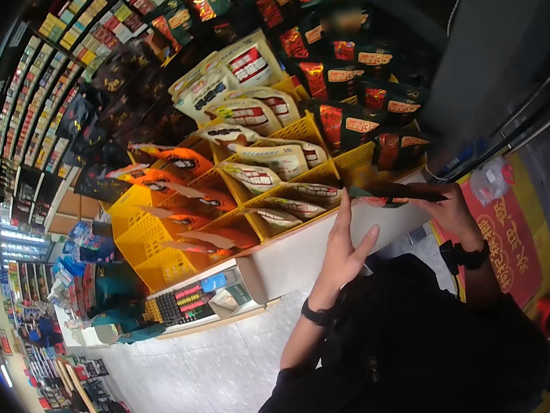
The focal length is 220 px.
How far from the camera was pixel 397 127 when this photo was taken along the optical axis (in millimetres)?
441

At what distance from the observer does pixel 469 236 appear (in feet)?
0.847

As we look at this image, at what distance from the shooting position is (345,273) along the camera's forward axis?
1.037ft

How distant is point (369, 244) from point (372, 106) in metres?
0.331

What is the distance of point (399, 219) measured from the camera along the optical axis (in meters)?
0.594

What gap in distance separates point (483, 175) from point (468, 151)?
69.0cm

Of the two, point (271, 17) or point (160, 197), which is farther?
point (160, 197)

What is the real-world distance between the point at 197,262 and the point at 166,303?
193 millimetres

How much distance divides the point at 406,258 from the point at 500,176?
1.013 metres

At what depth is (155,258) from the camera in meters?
0.682

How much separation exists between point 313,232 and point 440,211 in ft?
1.306

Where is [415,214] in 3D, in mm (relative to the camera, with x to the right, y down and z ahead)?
(425, 23, 578)

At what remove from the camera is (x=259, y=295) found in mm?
664

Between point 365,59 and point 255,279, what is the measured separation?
0.685m

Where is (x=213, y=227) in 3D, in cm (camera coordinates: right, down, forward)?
(-17.3, 5.8, 60.1)

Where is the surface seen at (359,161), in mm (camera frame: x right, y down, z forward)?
(244, -132, 606)

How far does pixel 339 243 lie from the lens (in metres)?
0.330

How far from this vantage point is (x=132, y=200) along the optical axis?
0.672 meters

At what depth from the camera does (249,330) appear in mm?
1497
